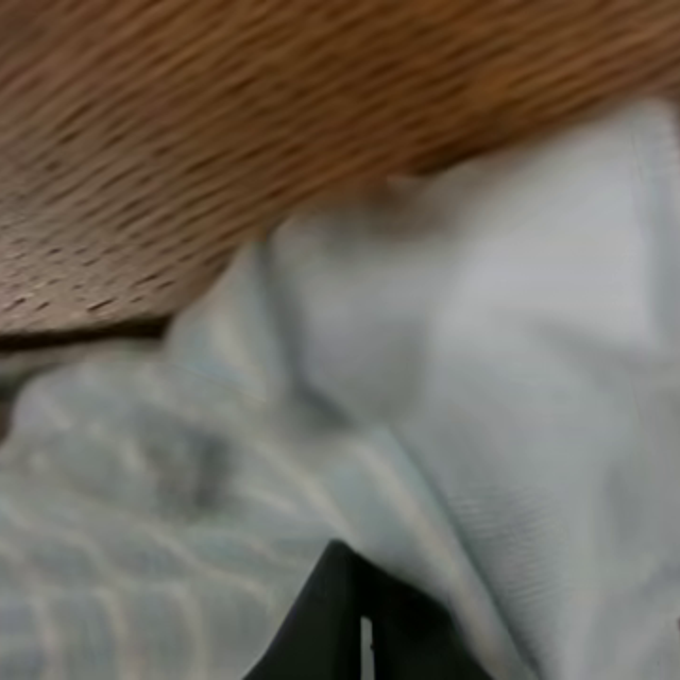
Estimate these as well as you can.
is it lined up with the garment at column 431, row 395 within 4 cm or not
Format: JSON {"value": true}
